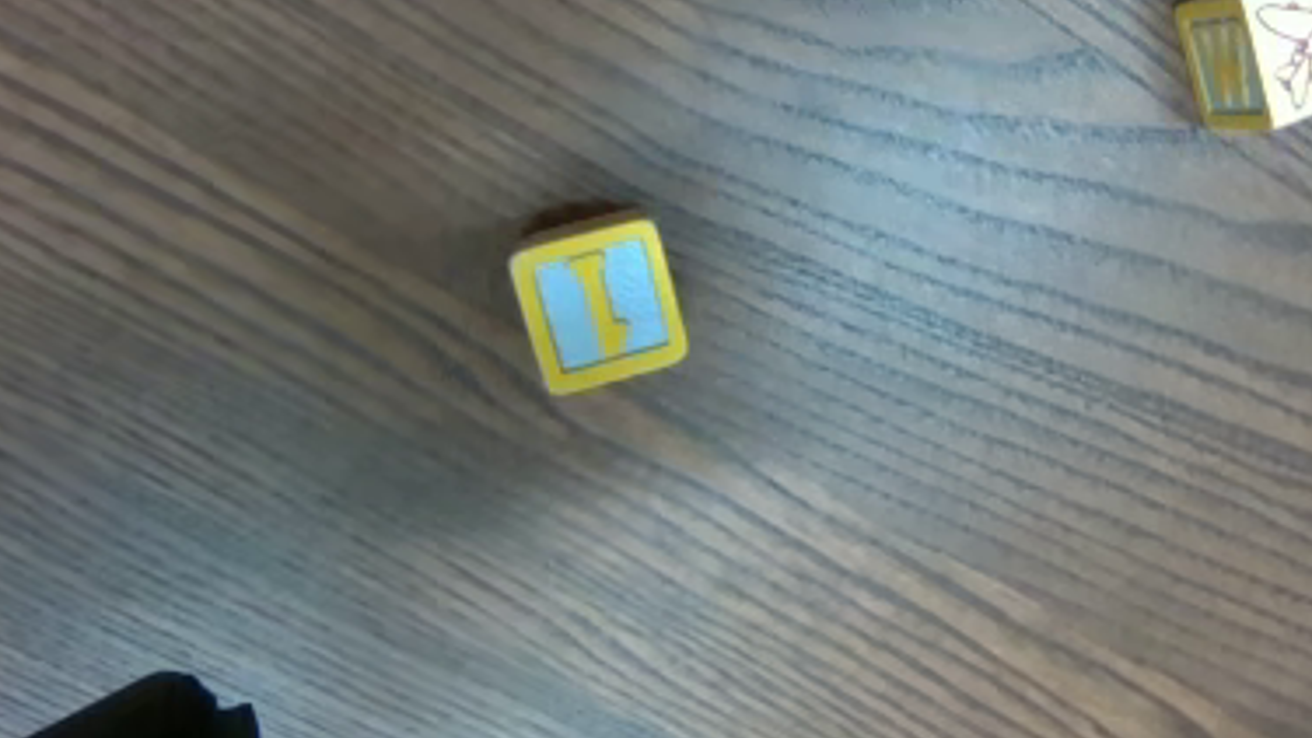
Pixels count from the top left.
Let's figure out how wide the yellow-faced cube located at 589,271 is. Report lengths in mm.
30
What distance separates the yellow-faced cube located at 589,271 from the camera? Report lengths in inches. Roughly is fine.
9
